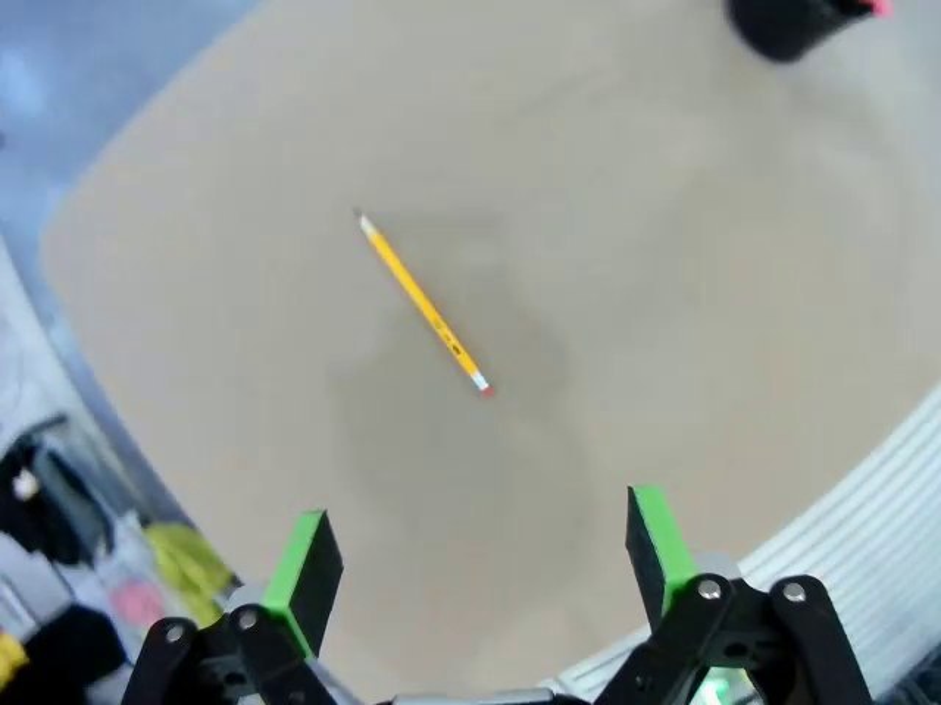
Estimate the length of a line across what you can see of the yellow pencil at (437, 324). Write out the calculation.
Real size ≈ 16.3 cm
Edge pixels: (355, 211), (490, 396)
Size in the image = √((490 - 355)² + (396 - 211)²) = 229 px
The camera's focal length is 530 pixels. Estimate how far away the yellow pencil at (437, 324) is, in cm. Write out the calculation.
Distance from the camera = focal length · real size / size in the image = 530 · 16.3 / 229 = 37.7 cm
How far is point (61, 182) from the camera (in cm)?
126.2
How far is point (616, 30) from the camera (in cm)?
33.6
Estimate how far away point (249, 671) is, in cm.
8.8
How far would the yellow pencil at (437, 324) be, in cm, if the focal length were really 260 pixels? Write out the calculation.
Distance from the camera = focal length · real size / size in the image = 260 · 16.3 / 229 = 18.5 cm
